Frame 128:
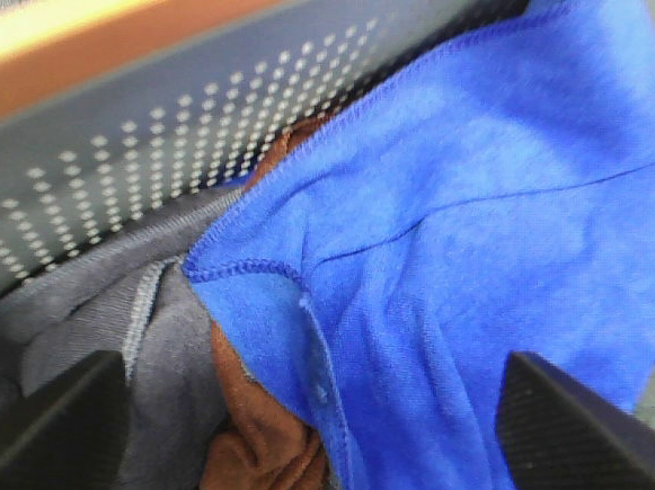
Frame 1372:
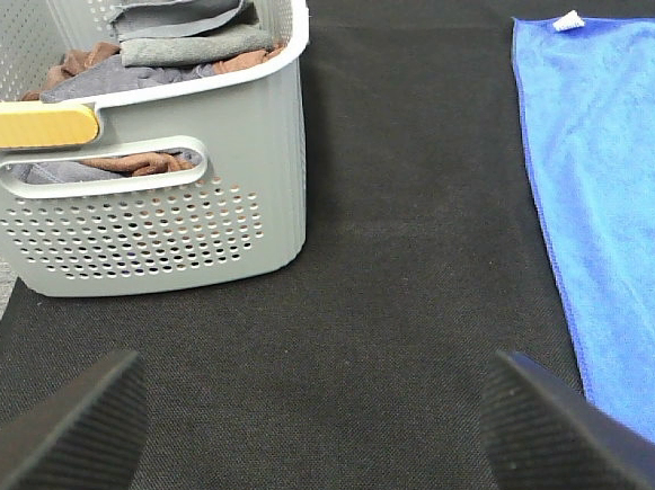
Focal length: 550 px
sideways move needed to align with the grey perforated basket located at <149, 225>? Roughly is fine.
left: 109 mm

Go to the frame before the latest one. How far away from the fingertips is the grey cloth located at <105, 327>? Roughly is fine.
roughly 134 mm

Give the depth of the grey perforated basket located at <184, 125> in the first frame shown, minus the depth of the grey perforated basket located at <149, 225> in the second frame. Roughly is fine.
-175 mm

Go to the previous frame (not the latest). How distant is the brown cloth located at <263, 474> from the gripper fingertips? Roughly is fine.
roughly 139 mm

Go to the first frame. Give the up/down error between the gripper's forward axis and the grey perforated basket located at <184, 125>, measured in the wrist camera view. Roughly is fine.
up: 41 mm

